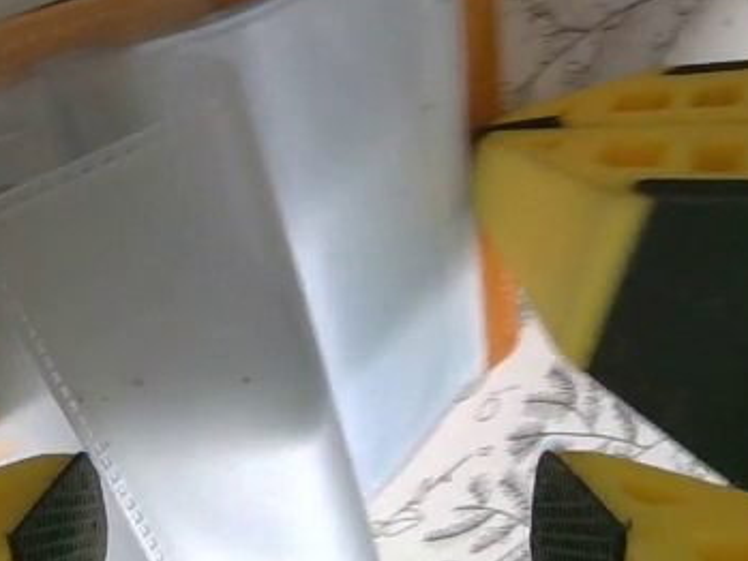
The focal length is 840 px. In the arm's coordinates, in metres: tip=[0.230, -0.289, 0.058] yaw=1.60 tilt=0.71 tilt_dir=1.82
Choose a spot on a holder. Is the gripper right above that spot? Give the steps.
Holder: pixel (148, 13)
Where the gripper would land: (212, 408)
Gap right in the image ≈ 0.004 m
Gap up in the image ≈ 0.050 m
Image right, in the arm's axes = (cos(yaw), sin(yaw)) = (cos(1.60), sin(1.60)) = (-0.029, 1.000)
Image up, in the arm's axes = (-sin(yaw), cos(yaw)) = (-1.000, -0.029)
Move = gap right × image right + gap up × image up = 0.004 × (-0.029, 1.000) + 0.050 × (-1.000, -0.029) = (-0.050, 0.003) m
Goal = tip + move = (0.230, -0.289) + (-0.050, 0.003) = (0.180, -0.286) m
Length of the move = √((-0.050)² + 0.003²) = 0.050 m
Lined up (within 0.02 m)? 0.050 ≥ 0.02, so no
